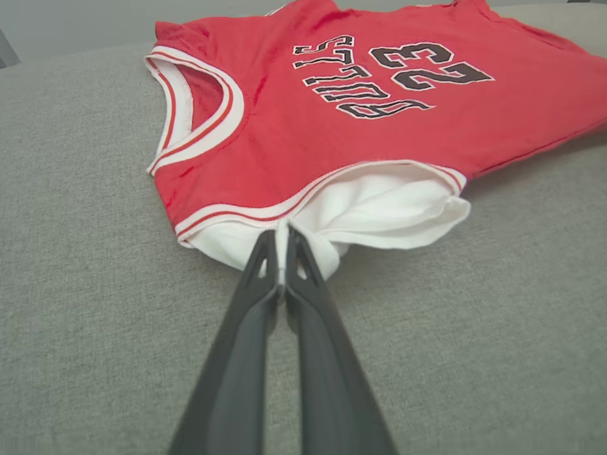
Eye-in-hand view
Prompt: The surface at (27,279) is how far from the camera in centimetres?
Response: about 16.9cm

Prompt: How far from the surface at (222,88) is the surface at (17,197) in centimetres?
Response: about 17.7cm

Prompt: please estimate depth for the surface at (17,197)
(Unit: centimetres)
Response: about 19.8cm

Prompt: How far is the surface at (449,39) from the surface at (169,131) in centimetres?
Response: about 31.1cm

Prompt: Depth of the surface at (222,88) from the viewer in centimetres?
Response: about 25.8cm

Prompt: For this image, determine the depth of the surface at (169,131). (Unit: centimetres)
Response: about 23.5cm

Prompt: Compute the depth of the surface at (83,139) in camera coordinates. (Unit: centimetres)
Response: about 23.1cm

Prompt: Is the surface at (449,39) farther from the camera than the surface at (51,215), or is it the other way around?
Response: the surface at (449,39)

